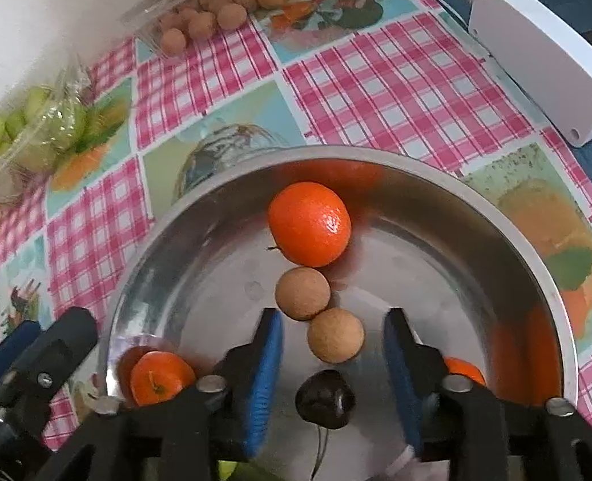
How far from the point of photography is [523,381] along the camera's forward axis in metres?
0.123

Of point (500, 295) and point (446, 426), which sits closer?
point (446, 426)

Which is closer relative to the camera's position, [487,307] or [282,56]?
[487,307]

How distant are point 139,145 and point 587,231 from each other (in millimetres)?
307

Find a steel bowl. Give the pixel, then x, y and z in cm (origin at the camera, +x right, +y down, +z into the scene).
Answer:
[218,282], at (-4.4, 2.4, 19.4)

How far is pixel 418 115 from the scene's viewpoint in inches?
7.47

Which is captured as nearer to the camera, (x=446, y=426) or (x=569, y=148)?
(x=446, y=426)

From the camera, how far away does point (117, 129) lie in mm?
266

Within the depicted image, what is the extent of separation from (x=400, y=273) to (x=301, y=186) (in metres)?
0.064

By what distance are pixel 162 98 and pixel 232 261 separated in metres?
0.161

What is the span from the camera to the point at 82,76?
268mm

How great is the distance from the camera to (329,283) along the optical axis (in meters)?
0.178

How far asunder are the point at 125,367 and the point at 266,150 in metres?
0.155

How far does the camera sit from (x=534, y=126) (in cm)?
16.6

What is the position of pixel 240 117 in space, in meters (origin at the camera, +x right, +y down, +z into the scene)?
(-0.039, -0.082, 0.226)

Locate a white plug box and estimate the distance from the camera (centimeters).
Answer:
(543, 59), 14.3 centimeters

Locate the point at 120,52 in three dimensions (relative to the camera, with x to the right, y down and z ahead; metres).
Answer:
(-0.206, -0.209, 0.322)

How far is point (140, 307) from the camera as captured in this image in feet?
0.601

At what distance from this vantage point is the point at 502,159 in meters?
0.167
